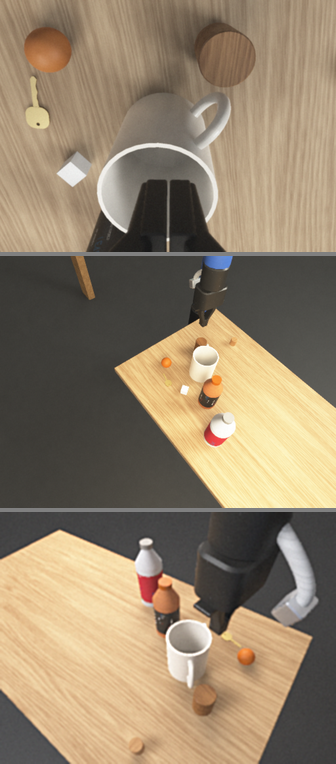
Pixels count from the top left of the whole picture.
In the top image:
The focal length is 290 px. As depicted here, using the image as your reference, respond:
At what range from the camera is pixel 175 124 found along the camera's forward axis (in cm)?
23.1

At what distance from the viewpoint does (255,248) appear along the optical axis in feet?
1.253

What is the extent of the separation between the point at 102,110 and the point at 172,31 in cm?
10.8

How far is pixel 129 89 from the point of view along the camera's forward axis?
0.298 meters

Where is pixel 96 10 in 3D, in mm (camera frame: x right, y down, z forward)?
(-66, -105, 268)

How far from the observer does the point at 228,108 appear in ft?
0.724

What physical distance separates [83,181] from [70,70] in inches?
5.25

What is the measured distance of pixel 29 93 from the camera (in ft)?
0.994

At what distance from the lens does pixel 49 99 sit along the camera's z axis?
0.305 metres

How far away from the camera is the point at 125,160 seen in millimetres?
297

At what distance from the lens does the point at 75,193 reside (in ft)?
1.164

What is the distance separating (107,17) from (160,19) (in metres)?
0.048

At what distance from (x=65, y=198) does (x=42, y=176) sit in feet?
0.127

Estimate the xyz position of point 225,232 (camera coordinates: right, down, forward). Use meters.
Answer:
(0.073, 0.135, 0.372)

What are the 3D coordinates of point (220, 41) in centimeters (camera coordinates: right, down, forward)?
(3.9, -6.2, 21.6)

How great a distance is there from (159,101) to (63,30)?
0.113 meters

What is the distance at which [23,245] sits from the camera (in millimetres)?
394
